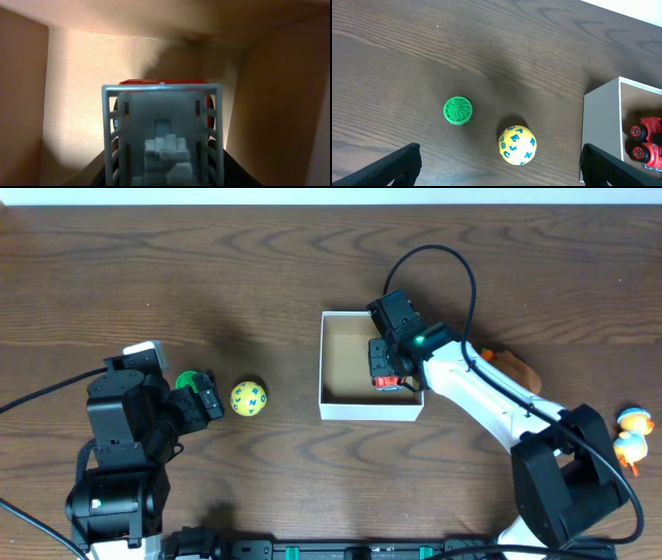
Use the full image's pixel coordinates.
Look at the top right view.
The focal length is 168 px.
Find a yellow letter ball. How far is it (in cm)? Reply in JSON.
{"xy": [518, 144], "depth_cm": 26.3}
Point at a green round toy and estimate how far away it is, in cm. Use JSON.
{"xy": [457, 110], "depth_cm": 30.3}
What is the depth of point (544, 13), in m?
0.469
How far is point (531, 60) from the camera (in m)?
0.403
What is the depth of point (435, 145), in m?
0.301
